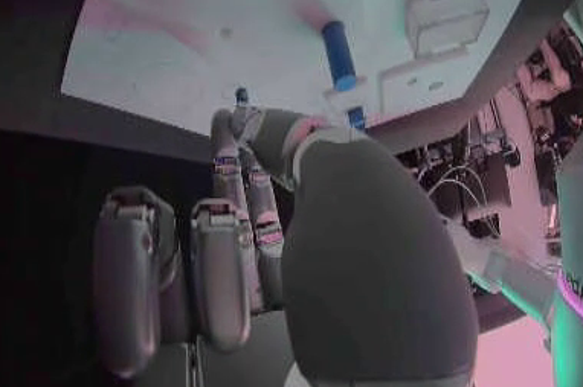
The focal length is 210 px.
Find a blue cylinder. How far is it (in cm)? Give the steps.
Location: (336, 43)
Edge pixels: (331, 22), (347, 90)
Size in the image = √((347 − 331)² + (90 − 22)²) = 70 px
Physical size ≈ 4.3 cm
Distance = focal length × physical size ÷ size in the image = 210 × 4.3 ÷ 70 = 12.9 cm
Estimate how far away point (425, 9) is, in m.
0.12
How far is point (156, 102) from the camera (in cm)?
16.5
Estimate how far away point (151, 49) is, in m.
0.11
